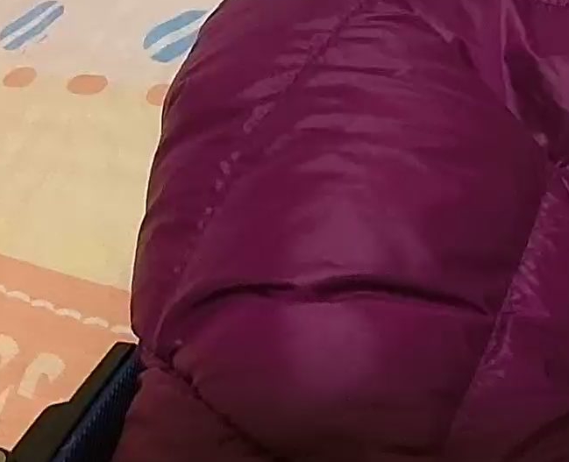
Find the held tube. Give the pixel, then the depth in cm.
no held tube in this image
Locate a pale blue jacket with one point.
no pale blue jacket visible
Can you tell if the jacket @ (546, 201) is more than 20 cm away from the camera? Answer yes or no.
no
